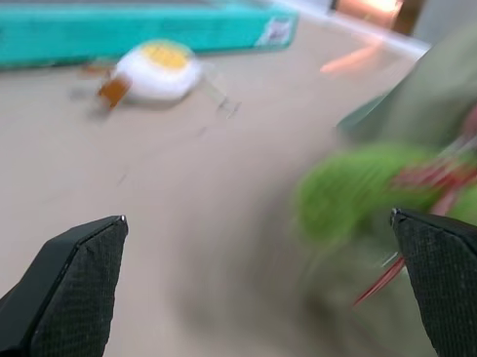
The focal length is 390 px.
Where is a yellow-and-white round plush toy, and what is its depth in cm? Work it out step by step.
Location: (162, 70)
Edges: (138, 46), (179, 100)
Span in pixels = sqrt((179 - 138)**2 + (100 - 46)**2) = 68 px
Actual span ~ 6.0 cm
Distance from the camera = focal length * actual span / span in pixels = 390 * 6.0 / 68 = 34.4 cm
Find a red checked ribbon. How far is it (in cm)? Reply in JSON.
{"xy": [446, 178], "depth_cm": 12.5}
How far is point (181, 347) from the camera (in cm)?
17.9
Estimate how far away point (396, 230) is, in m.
0.101
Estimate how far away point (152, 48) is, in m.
0.350
